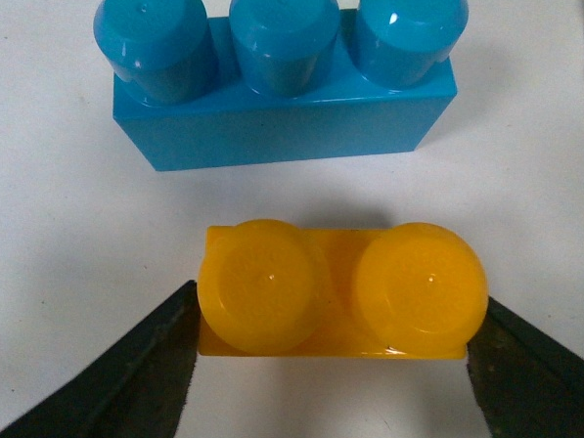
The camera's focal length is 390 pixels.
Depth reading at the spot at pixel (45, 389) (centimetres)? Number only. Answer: 12.0
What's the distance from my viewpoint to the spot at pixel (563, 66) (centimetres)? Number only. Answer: 16.2
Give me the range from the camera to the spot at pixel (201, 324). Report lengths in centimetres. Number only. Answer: 8.9
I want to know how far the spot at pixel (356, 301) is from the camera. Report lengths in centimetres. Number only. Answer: 7.9
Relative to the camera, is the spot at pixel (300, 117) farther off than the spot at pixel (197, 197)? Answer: no
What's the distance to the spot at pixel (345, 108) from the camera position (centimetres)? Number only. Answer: 11.0
